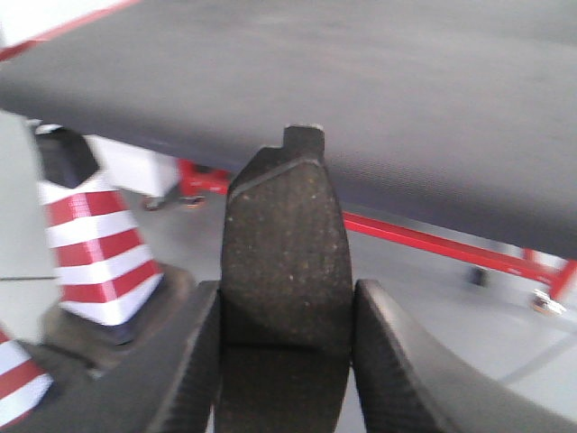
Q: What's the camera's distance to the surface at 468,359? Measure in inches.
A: 53.3 inches
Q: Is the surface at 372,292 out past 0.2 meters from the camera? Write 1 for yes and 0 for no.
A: 0
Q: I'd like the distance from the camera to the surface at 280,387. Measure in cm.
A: 12.0 centimeters
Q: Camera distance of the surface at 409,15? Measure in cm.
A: 103.2 centimeters
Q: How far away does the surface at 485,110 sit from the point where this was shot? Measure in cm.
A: 69.7 centimeters
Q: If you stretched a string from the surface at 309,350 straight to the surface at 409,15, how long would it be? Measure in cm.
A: 106.3 centimeters
